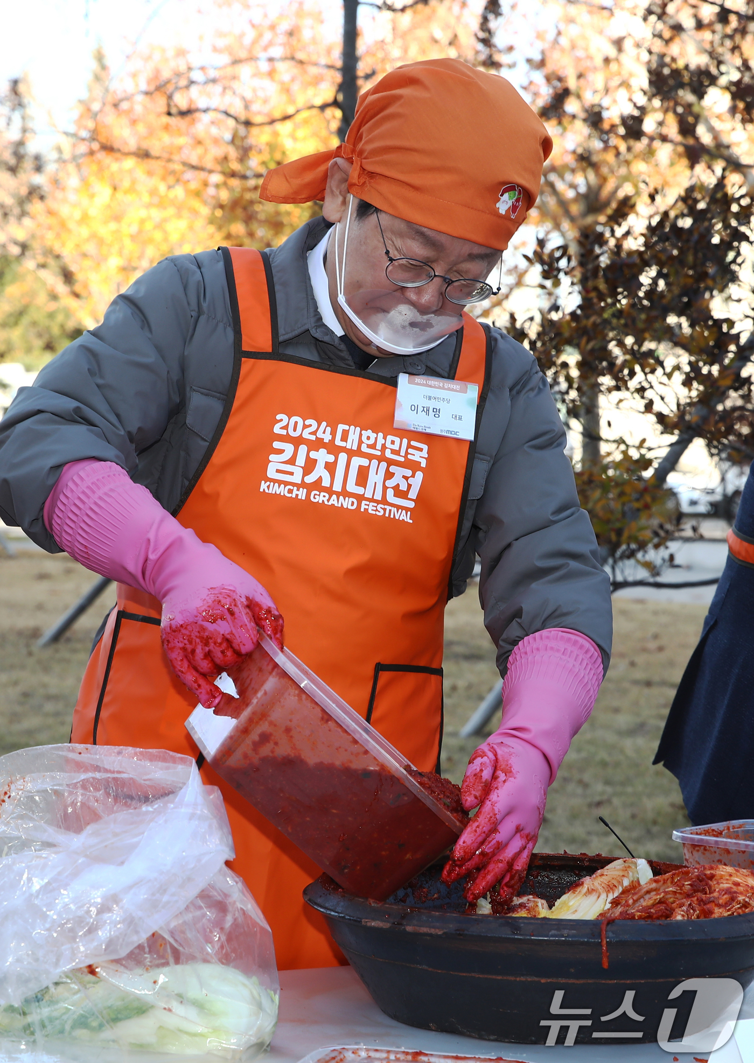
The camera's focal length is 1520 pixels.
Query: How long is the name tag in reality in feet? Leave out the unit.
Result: 0.3
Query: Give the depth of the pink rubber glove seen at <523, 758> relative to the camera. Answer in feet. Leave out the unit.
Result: 4.9
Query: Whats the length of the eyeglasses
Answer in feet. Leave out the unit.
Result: 0.4
